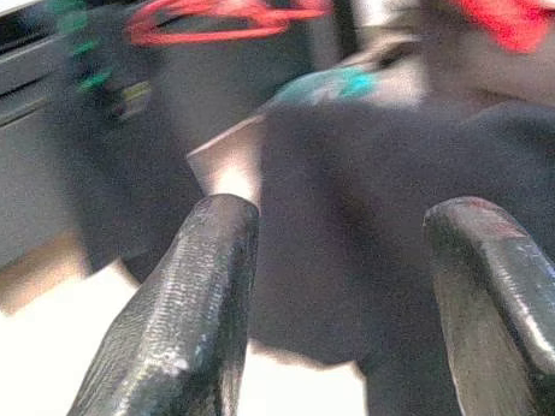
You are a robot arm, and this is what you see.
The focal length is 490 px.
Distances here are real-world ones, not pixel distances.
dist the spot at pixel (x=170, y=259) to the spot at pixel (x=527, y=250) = 5.2 cm
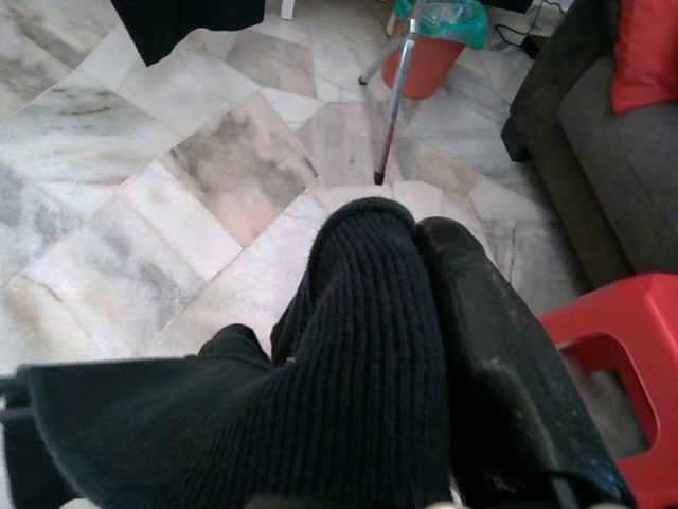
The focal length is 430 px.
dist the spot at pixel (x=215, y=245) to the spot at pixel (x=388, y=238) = 83.0 cm
